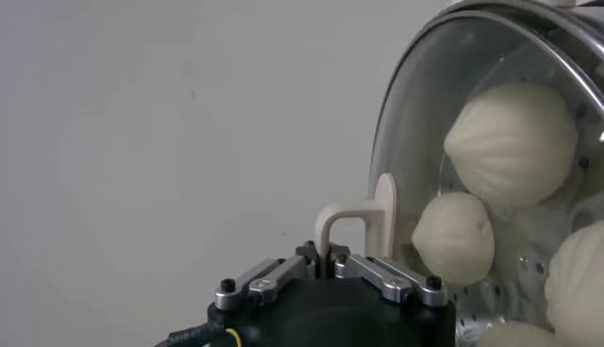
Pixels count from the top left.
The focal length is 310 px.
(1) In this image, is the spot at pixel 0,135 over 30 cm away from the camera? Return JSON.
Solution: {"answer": true}
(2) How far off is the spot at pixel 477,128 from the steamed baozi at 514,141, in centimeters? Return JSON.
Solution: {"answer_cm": 2.2}
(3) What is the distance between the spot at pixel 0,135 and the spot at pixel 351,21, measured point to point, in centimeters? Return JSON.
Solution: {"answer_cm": 58.0}
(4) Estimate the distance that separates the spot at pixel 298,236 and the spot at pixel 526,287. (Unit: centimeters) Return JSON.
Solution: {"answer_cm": 33.7}
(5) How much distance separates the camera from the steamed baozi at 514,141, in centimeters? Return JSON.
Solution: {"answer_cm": 17.9}
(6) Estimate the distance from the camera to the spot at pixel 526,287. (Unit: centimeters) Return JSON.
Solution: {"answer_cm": 22.0}
